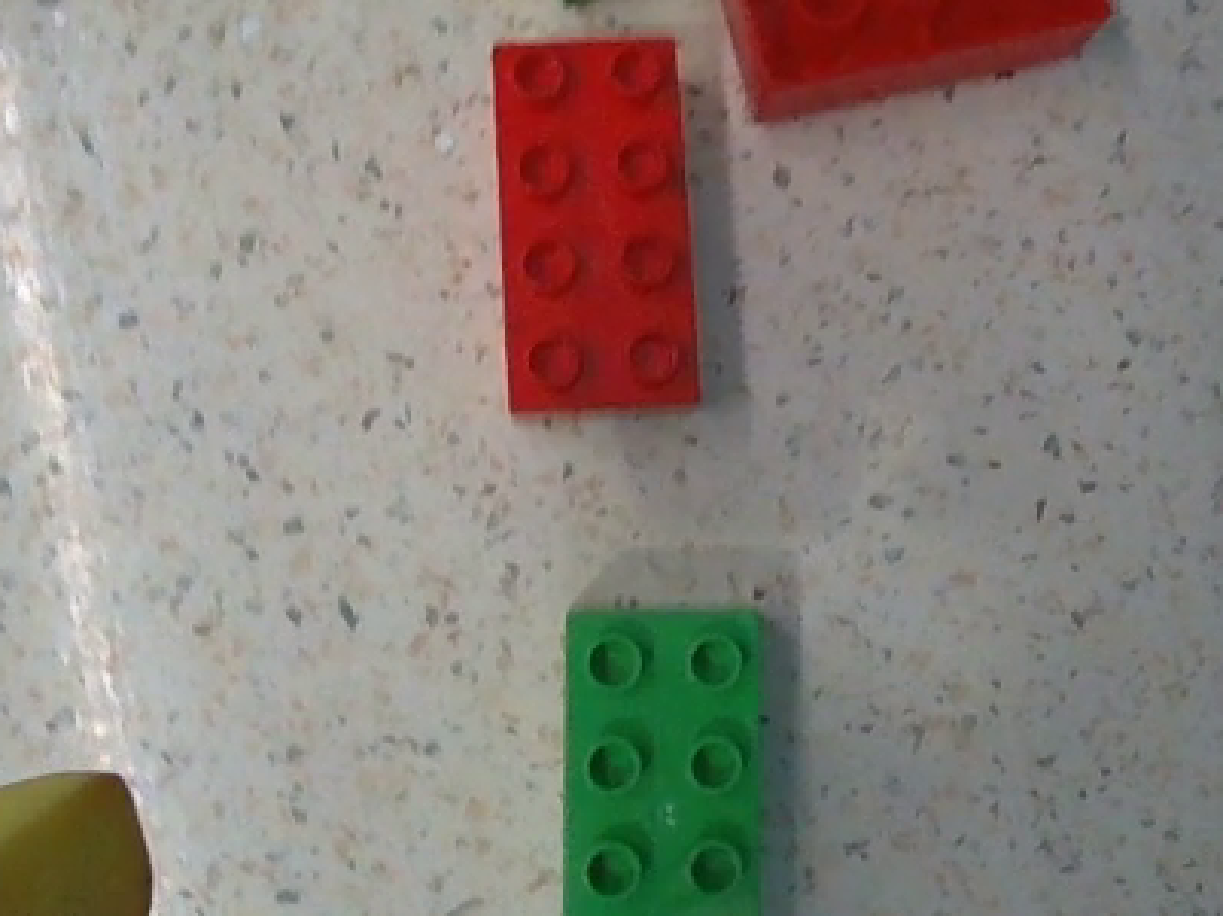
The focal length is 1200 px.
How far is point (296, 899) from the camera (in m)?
0.20
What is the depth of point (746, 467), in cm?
21.6
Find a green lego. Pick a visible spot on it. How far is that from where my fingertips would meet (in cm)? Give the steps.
Where the fingertips would meet: pixel (731, 832), depth ≈ 9.3 cm
Green lego: pixel (664, 811), depth ≈ 19.0 cm
Forward = object depth - fingertip depth = 19.0 - 9.3 = 9.7 cm
Right of the fingertips ≈ -0.9 cm
Down from the fingertips ≈ 3.3 cm
Total distance = √(forward² + right² + down²) = √(9.7² + (-0.9)² + 3.3²) = 10.3 cm
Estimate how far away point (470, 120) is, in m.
0.22
